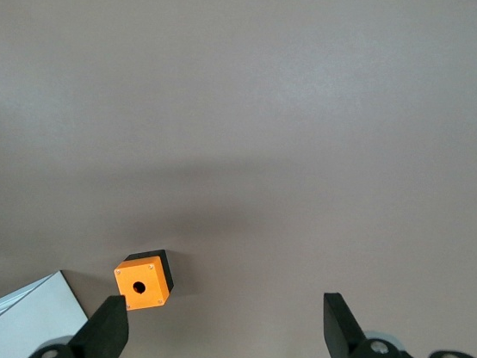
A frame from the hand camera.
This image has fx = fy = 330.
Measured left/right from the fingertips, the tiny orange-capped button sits 0.160 m to the left.
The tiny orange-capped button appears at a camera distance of 0.558 m.
